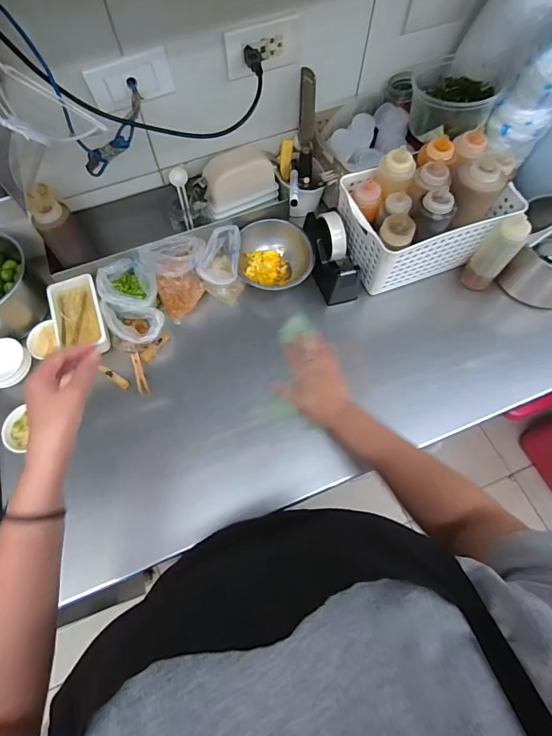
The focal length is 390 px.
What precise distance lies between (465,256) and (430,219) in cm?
15.2

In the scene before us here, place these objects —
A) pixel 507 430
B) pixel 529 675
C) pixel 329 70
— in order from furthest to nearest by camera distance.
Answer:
pixel 507 430 > pixel 329 70 > pixel 529 675

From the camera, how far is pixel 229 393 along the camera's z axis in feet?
2.142

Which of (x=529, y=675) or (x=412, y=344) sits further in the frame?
(x=412, y=344)

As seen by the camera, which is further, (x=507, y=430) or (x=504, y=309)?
(x=507, y=430)

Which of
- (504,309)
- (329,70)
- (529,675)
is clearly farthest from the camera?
(504,309)

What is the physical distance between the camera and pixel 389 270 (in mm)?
646

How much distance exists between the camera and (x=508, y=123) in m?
0.618

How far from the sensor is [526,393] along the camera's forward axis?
31.52 inches

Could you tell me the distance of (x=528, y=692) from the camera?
193 mm

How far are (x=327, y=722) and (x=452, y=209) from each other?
0.590 metres

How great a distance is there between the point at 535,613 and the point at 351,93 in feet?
2.639

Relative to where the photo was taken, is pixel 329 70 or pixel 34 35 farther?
pixel 329 70

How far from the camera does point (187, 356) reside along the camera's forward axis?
2.173 feet

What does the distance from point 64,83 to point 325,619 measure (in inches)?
26.47

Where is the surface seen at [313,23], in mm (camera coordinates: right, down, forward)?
(63, -576, 587)

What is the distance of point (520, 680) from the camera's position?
198 millimetres

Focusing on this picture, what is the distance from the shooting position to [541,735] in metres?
0.181

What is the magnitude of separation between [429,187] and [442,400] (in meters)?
0.406

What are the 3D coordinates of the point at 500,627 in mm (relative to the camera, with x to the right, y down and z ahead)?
(111, 126, 219)

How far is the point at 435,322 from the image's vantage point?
2.484 ft

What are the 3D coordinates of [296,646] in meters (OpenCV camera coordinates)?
(0.010, 0.149, 0.235)

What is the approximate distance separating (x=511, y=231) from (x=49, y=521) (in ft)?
2.348
